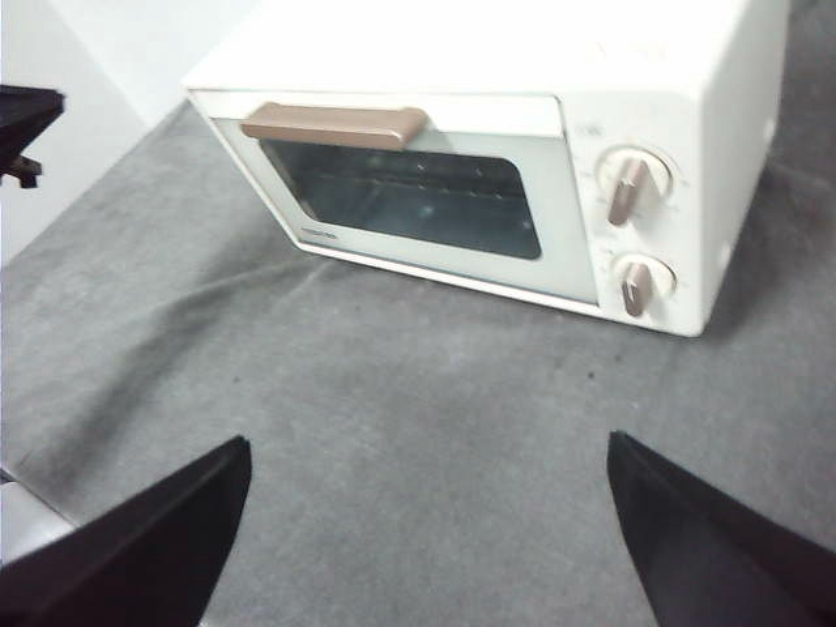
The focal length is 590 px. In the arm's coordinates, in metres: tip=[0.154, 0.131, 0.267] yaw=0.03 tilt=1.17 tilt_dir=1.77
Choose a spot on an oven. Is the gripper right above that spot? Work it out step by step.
Oven: pixel (521, 157)
Where the gripper would land: below the image
Gap right in the image ≈ 0.023 m
Gap up in the image ≈ 0.222 m
Image right, in the arm's axes = (cos(yaw), sin(yaw)) = (cos(0.03), sin(0.03)) = (1.000, 0.030)
Image up, in the arm's axes = (-sin(yaw), cos(yaw)) = (-0.030, 1.000)
Move = gap right · image right + gap up · image up = 0.023 · (1.000, 0.030) + 0.222 · (-0.030, 1.000) = (0.016, 0.223) m
Target = tip + move = (0.154, 0.131) + (0.016, 0.223) = (0.170, 0.354) m
Distance to move = √(0.016² + 0.223²) = 0.224 m
Lined up (within 0.02 m)? 0.224 ≥ 0.02, so no
